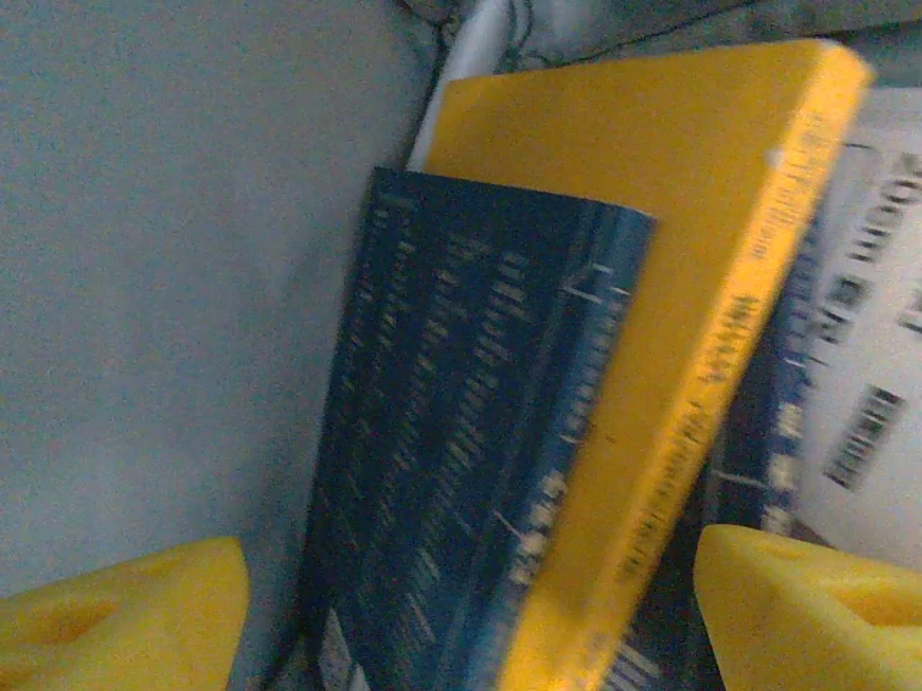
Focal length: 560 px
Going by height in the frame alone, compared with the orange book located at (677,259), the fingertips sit lower.
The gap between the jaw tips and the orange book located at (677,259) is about 6.3 centimetres.
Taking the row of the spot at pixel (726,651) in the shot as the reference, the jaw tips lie above it.
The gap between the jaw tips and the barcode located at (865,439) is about 7.4 centimetres.
